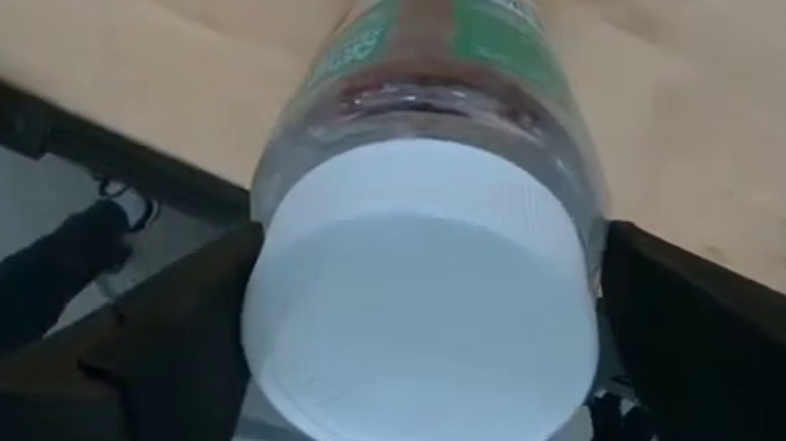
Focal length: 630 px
how far away is the white cap located at (421, 325) from the camera in this shot
Round it. Spell it out.
Eight centimetres
